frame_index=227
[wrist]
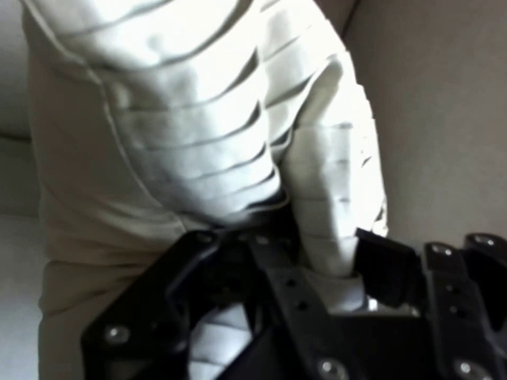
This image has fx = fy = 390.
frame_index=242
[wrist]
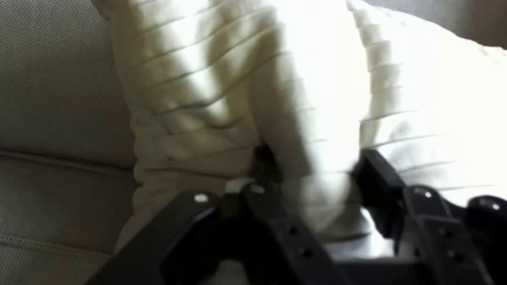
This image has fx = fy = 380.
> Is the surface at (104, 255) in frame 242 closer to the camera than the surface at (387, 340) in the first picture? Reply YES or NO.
NO
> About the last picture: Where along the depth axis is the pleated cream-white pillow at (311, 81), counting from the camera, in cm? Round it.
14
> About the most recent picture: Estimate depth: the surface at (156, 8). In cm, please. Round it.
14
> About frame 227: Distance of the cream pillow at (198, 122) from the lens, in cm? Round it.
10
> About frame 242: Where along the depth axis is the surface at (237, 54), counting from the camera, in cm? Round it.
15
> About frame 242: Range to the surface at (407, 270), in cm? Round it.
10
